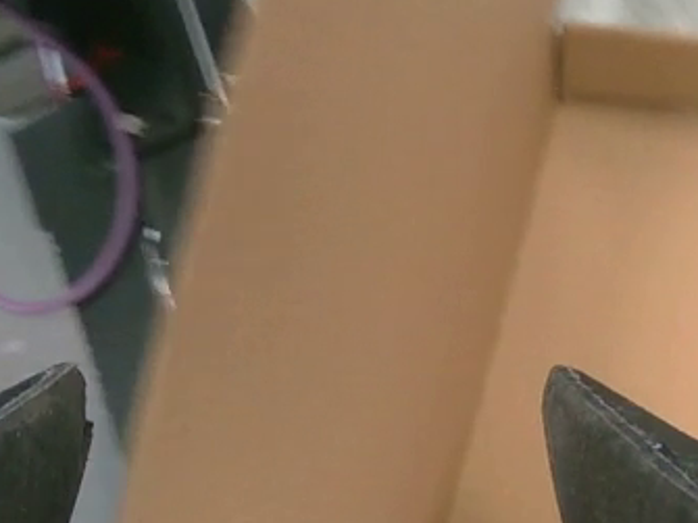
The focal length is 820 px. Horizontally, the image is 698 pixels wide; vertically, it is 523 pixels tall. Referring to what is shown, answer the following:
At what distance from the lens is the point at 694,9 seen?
412 millimetres

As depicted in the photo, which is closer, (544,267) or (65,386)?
(65,386)

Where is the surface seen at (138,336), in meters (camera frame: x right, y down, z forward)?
(-0.118, 0.042, 0.457)

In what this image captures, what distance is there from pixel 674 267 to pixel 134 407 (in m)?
0.29

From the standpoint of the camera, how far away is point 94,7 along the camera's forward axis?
446 mm

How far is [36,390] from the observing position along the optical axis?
5.00 inches

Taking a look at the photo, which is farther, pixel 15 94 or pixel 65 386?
pixel 15 94

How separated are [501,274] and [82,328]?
23.8 cm

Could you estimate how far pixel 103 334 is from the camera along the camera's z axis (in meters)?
0.46

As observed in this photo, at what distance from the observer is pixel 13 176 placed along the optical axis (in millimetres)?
485

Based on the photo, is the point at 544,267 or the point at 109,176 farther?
the point at 109,176

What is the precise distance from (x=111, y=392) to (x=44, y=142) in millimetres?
153

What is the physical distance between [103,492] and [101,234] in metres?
0.14

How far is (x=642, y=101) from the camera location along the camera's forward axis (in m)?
0.41

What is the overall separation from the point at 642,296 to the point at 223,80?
254mm

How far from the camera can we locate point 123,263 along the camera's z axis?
0.46m

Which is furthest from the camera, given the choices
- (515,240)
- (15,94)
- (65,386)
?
(15,94)

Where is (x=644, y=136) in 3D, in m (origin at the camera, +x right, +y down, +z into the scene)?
(0.147, -0.062, 0.411)

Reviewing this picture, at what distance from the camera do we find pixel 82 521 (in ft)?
1.49

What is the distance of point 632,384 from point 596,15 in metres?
0.19

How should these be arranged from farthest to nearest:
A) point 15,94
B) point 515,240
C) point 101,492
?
point 15,94, point 101,492, point 515,240

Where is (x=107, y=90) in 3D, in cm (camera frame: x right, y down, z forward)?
(-13.8, -9.8, 47.0)

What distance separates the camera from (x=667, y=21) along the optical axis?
414 mm
